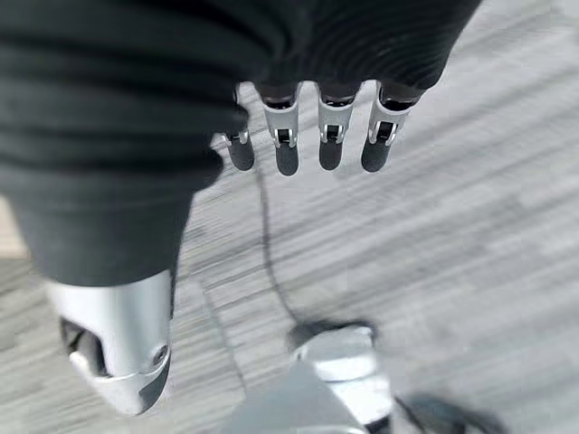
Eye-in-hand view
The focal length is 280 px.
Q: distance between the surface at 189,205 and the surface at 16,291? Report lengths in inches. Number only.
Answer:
36.2
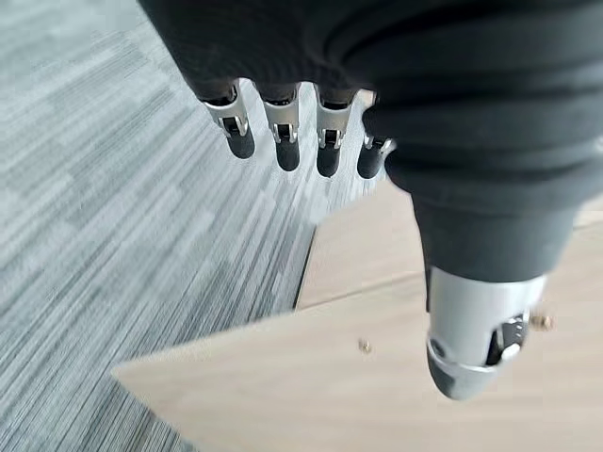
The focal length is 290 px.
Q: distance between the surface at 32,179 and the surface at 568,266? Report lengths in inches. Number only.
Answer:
32.3
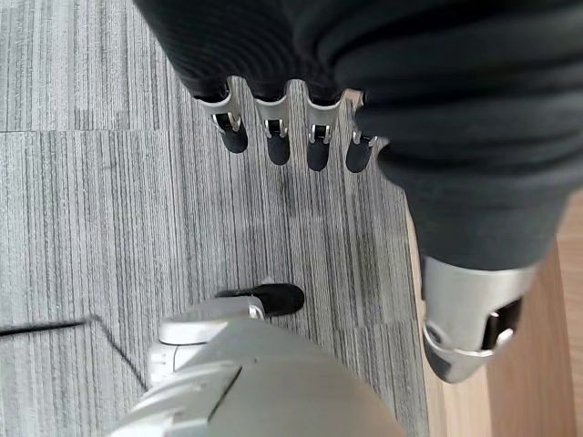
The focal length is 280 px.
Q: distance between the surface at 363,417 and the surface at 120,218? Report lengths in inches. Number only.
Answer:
23.8
